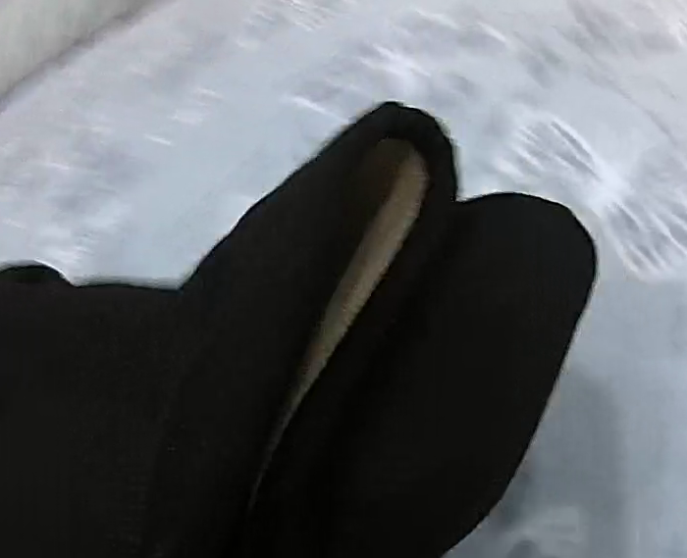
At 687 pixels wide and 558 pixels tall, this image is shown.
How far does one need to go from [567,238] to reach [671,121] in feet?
0.566

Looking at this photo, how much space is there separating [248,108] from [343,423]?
36.4 centimetres

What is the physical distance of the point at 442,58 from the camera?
1.149 feet

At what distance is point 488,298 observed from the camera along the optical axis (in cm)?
10.9

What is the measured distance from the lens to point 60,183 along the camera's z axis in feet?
1.766

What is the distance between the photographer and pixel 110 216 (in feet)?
1.394

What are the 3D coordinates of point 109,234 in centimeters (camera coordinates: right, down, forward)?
(-16.1, -3.6, 40.6)

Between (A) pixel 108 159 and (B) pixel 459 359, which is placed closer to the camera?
(B) pixel 459 359

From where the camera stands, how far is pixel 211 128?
433mm

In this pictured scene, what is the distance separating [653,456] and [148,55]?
687mm

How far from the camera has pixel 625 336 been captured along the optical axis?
0.612 feet

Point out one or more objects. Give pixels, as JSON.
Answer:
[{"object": "pants", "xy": [164, 465]}]

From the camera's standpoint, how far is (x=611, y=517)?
15.1cm

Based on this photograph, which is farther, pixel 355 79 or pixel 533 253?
pixel 355 79

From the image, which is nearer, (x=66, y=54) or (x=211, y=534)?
(x=211, y=534)

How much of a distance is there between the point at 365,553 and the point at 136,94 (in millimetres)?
594

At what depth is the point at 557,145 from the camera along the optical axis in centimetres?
25.9

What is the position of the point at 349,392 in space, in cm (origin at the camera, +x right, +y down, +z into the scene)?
(0.1, 1.8, 9.8)
